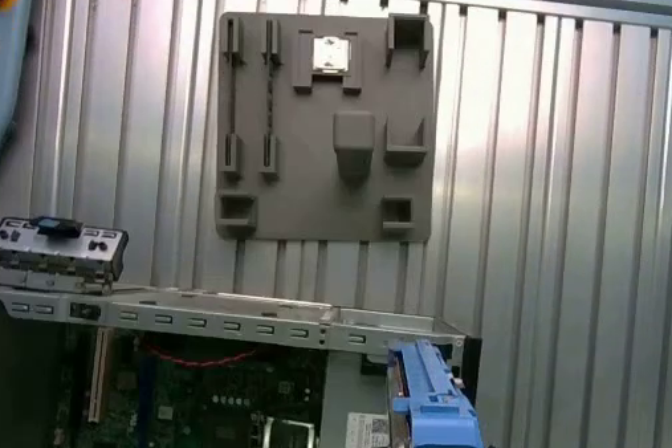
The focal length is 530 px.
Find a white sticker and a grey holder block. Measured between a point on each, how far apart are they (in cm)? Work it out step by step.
White sticker: at (365, 427), depth ≈ 35.8 cm
Grey holder block: at (354, 126), depth ≈ 37.0 cm
Offset across the image ≈ 20.9 cm
Depth offset = 37.0 - 35.8 = 1.2 cm
Straight-line distance = √(offset across the image² + depth offset²) = √(20.9² + 1.2²) = 20.9 cm
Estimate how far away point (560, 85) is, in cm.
52.5
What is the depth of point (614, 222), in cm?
52.9
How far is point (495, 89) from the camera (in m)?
0.523
